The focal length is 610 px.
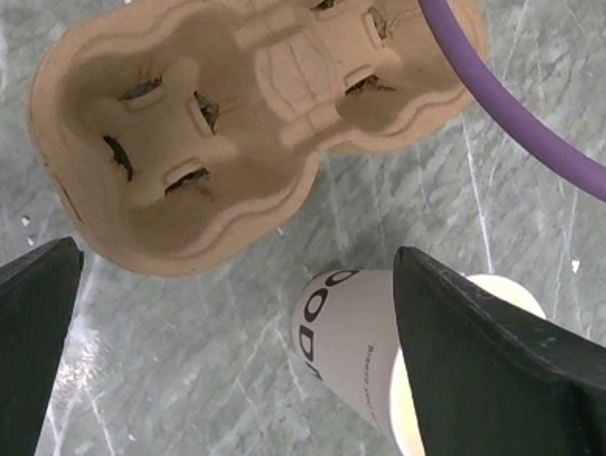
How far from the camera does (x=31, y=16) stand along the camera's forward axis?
0.866 feet

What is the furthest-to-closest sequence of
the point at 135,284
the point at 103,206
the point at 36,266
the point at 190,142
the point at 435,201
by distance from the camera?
the point at 435,201
the point at 135,284
the point at 190,142
the point at 103,206
the point at 36,266

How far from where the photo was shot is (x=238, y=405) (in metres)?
0.33

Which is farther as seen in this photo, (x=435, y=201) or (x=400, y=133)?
(x=435, y=201)

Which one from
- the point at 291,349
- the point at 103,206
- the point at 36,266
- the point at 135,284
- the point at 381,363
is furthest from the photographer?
the point at 291,349

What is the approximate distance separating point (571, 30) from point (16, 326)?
1.417ft

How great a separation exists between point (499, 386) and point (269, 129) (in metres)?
0.19

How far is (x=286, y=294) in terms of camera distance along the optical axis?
1.118ft

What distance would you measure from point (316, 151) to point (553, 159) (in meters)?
0.12

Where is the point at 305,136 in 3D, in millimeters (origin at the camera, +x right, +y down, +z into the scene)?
(1, -40, 266)

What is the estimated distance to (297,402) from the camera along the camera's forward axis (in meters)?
0.35

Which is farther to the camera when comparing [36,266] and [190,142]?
[190,142]

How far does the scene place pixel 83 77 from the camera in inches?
8.80

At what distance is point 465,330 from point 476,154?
31.5cm

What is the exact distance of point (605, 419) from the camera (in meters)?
0.06

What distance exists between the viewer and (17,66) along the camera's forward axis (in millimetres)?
263

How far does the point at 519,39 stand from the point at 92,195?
0.31m

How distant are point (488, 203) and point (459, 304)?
12.43 inches

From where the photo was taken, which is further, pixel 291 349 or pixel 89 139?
pixel 291 349

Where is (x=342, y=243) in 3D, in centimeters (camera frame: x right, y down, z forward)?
(2.2, 0.9, 35.6)

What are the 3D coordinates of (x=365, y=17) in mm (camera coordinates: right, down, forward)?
(33, -110, 315)

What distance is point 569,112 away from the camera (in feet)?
1.44

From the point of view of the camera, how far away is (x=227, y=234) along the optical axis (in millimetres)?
244
